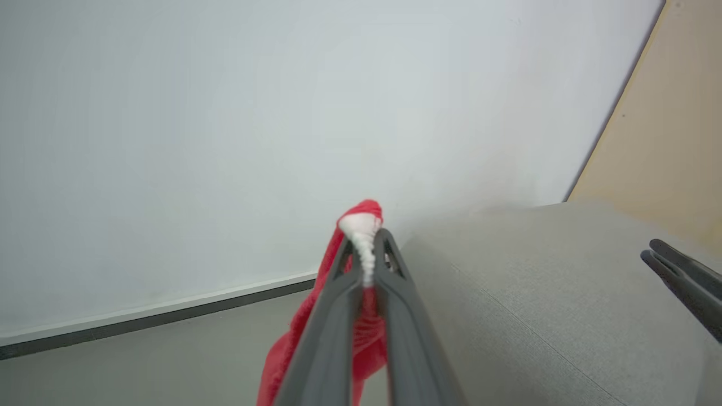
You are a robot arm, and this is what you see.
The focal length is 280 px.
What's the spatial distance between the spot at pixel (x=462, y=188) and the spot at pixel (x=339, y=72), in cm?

66.9 cm

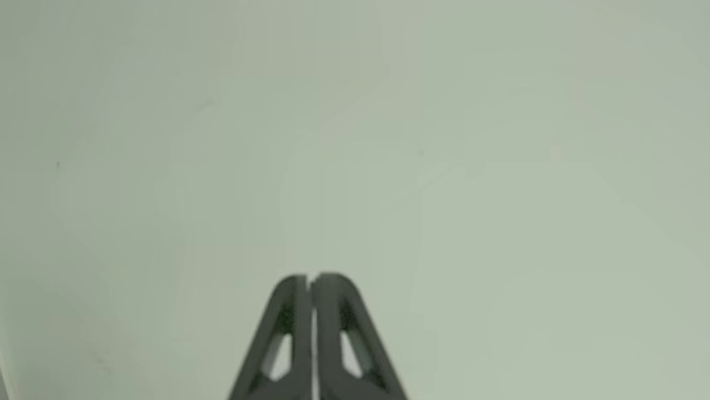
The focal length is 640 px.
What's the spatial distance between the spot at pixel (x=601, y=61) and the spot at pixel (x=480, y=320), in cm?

33.9 cm

